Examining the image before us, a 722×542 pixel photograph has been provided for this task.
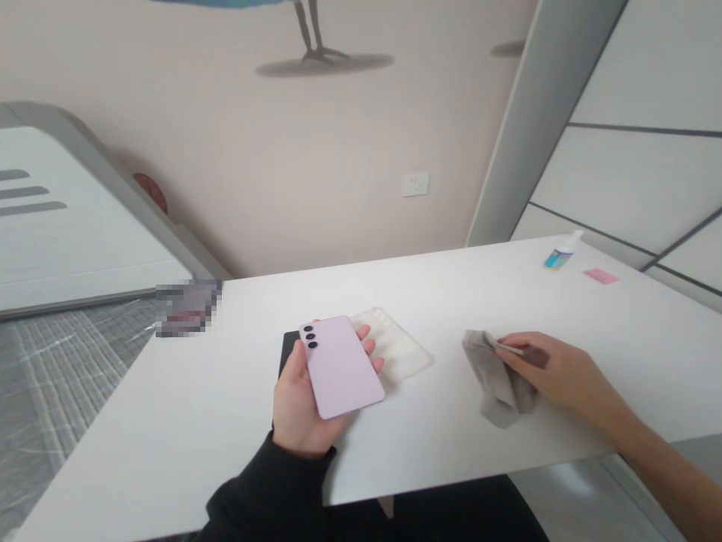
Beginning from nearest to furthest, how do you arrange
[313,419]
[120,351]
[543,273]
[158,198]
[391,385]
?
[313,419] < [391,385] < [543,273] < [120,351] < [158,198]

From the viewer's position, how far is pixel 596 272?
1.441ft

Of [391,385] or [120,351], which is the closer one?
[391,385]

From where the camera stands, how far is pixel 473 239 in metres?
0.98

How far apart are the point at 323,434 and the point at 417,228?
3.134 feet

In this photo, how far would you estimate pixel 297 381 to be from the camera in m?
0.24

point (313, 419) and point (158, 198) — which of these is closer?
point (313, 419)

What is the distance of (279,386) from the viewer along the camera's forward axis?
0.24 m

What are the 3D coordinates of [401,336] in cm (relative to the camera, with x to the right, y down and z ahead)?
(6.4, 13.4, 36.6)

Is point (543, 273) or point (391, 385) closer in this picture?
point (391, 385)

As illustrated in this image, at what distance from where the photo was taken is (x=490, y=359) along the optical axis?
308 millimetres

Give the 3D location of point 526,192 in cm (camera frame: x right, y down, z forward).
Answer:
(49.7, -31.2, 70.8)

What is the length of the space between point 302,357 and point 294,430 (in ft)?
0.27

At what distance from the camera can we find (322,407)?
0.757ft

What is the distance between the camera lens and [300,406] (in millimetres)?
227

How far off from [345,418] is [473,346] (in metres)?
0.20

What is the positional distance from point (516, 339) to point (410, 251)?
807mm

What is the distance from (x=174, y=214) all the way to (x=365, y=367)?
82.5 cm

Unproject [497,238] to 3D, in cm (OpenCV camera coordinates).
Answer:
(51.0, -16.0, 87.6)

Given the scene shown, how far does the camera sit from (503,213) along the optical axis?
81.0 centimetres

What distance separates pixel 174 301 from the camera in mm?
464

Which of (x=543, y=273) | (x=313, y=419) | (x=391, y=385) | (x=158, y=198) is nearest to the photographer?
(x=313, y=419)

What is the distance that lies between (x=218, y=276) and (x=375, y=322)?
2.292 feet
